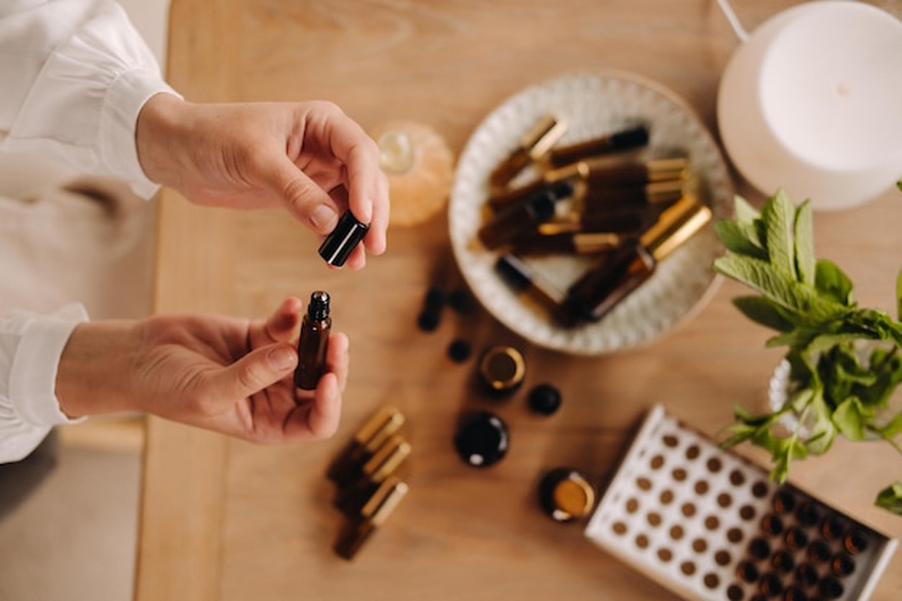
Question: Could you estimate how far the gold cap near (675,226) is from the camera (m)?
Answer: 0.766 m

Question: Estimate the distance that separates the white ceramic plate near (587,123) and the amber glass bottle near (313,342). I need it in m.
Answer: 0.267 m

Question: Pick the farther one: the white ceramic plate near (587,123) or the amber glass bottle near (313,342).
Answer: the white ceramic plate

Question: Estimate the black bottle cap near (481,440)'s real width, not how big it looks in the image. I need it in m.
Answer: 0.036 m

Question: width of the gold cap near (675,226) (m)?
Answer: 0.025 m

Question: To grasp the amber glass bottle near (313,342), what opening width is needed (m)?
Answer: 0.017 m

Question: how long is the amber glass bottle near (313,342) actually, not in the image
I need it in m.
Answer: 0.058 m

